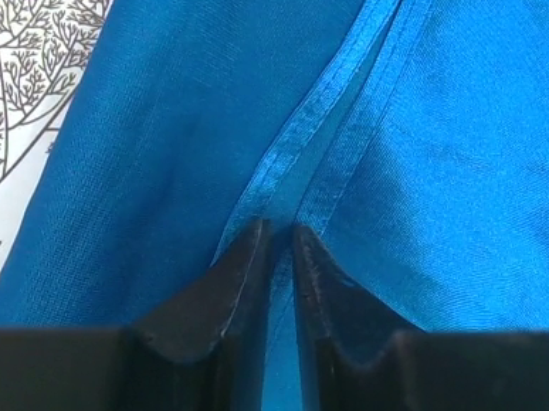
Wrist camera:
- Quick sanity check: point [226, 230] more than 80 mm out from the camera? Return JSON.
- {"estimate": true}
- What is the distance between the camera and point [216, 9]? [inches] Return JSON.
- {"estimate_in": 5.1}
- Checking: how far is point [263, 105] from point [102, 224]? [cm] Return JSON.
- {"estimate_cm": 5.0}
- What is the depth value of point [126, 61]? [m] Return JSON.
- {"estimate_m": 0.129}
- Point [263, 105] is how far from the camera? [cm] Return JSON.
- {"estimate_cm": 14.0}
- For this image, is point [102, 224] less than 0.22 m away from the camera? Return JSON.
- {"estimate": true}
